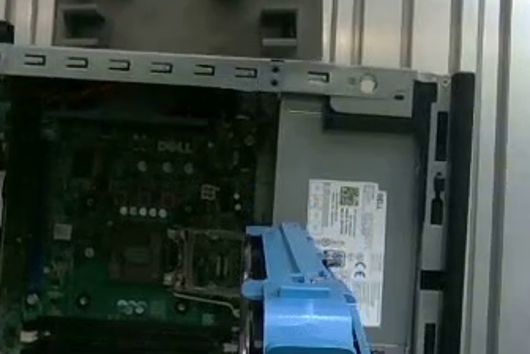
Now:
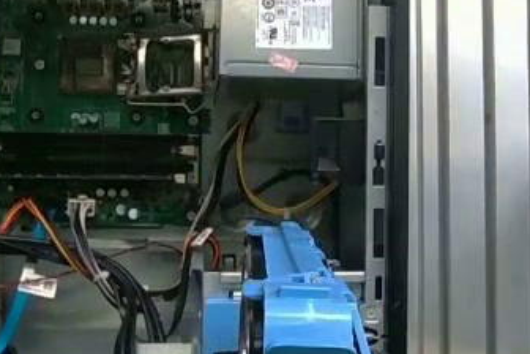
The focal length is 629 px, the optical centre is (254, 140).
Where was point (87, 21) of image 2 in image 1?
[137, 211]
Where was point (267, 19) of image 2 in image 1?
hidden
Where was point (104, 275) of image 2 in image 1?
out of view
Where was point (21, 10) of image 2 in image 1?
[73, 195]
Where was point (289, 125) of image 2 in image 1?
hidden
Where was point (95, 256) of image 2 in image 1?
out of view
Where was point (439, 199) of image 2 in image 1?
out of view
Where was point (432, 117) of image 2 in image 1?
[483, 310]
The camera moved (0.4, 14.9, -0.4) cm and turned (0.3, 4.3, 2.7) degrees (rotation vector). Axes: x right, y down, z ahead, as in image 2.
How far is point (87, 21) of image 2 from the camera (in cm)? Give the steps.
In image 1: (137, 211)
Lens distortion: small
With the camera's turn undone = (137, 211) rotated by (-0.3, -4.3, -2.7) degrees = (91, 222)
Parallax in y = 222 - 21 = 201 px
Pixels from centre = 222 - 140 = 82 px
Depth = (focal length * move down - pixels from centre * move ahead) / parallax = (629 * 14.9 - 82 * (-0.4)) / 201 = (9372.1 - (-32.8)) / 201 = 9404.9 / 201 = 46.8 cm
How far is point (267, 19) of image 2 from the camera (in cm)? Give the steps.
In image 1: hidden, so can't triangulate
Depth by eye ~ 34.3 cm
